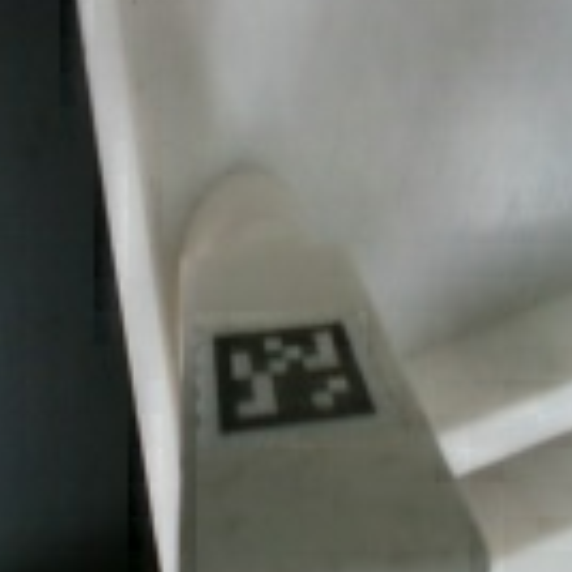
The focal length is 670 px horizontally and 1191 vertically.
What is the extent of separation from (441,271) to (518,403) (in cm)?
2.6

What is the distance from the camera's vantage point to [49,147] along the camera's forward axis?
14.6 centimetres

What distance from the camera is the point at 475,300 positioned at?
0.564 feet

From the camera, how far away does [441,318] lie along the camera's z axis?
0.171 metres

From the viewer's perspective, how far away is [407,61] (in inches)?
6.17

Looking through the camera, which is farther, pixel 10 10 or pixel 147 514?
pixel 147 514

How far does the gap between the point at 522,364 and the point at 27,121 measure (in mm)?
122

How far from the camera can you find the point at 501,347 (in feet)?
0.565

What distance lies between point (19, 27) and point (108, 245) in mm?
32

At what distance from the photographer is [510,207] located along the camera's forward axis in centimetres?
16.9

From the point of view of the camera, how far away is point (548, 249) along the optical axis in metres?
0.173

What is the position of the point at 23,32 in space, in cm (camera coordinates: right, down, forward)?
(-5.5, -3.0, 14.1)

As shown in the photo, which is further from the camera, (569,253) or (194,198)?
(569,253)

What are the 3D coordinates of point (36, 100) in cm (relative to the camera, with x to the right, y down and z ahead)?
(-5.3, -2.2, 14.4)

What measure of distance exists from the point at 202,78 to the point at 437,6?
54mm

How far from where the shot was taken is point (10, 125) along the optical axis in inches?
5.65

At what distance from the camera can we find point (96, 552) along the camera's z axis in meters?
0.166

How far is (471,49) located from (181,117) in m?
0.068

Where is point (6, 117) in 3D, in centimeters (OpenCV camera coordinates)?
(-6.0, -2.0, 14.3)

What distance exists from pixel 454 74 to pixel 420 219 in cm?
2.1
